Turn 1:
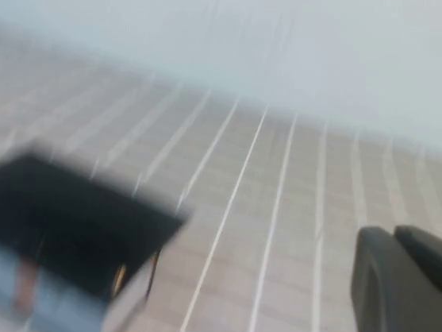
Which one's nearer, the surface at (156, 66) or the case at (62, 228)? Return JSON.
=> {"answer": "case at (62, 228)"}
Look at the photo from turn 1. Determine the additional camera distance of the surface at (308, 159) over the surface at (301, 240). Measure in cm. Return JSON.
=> {"answer_cm": 15.7}
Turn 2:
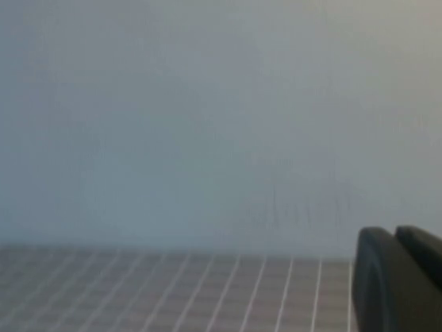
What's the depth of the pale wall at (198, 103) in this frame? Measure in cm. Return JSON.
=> {"answer_cm": 81.4}
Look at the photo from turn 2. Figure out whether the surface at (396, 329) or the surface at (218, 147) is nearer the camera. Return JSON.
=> {"answer": "surface at (396, 329)"}
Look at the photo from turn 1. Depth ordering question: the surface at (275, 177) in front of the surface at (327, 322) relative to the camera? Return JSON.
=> {"answer": false}
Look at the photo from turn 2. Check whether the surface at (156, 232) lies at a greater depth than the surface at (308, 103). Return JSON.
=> {"answer": true}
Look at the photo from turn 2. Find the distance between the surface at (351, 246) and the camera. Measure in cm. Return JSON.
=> {"answer_cm": 82.8}
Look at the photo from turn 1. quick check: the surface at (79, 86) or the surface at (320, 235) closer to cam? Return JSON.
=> {"answer": "surface at (320, 235)"}
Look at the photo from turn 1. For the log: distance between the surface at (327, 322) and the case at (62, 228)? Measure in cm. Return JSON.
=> {"answer_cm": 20.5}
